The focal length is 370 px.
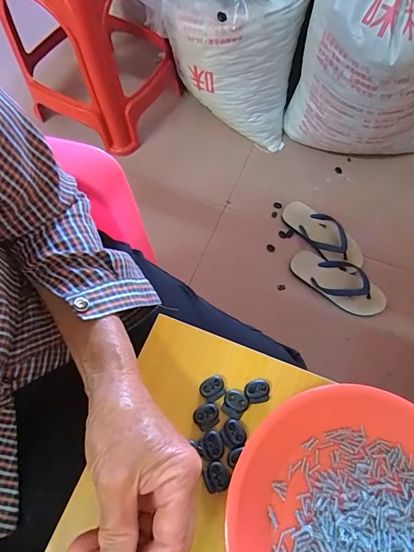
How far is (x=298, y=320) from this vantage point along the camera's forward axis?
34.24 inches

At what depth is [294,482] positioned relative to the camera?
30.4 centimetres

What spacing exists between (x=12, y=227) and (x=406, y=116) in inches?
33.28

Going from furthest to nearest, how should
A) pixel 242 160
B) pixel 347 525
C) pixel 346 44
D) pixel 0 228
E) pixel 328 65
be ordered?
pixel 242 160
pixel 328 65
pixel 346 44
pixel 0 228
pixel 347 525

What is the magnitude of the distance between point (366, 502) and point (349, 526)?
0.89 inches

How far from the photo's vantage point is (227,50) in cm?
82.3

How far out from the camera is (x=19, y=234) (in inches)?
13.91

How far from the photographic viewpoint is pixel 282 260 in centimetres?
90.5

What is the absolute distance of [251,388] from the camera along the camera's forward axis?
32.9 cm

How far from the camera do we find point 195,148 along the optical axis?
1089 millimetres

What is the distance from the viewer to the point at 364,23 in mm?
666

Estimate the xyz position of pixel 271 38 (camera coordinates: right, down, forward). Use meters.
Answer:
(0.151, -0.541, 0.812)

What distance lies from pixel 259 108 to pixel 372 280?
52.8cm

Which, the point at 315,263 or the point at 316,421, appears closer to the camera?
the point at 316,421

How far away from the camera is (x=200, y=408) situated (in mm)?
326

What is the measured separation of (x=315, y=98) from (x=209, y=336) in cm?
74.7

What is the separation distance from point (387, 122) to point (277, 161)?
295mm

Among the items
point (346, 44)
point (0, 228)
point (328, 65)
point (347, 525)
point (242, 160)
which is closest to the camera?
point (347, 525)

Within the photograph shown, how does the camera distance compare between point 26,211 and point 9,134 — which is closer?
point 9,134

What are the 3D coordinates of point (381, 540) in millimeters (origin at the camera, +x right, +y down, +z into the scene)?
(133, 198, 279)

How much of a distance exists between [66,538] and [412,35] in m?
0.883

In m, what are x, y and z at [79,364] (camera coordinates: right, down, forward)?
(-0.099, 0.068, 0.309)
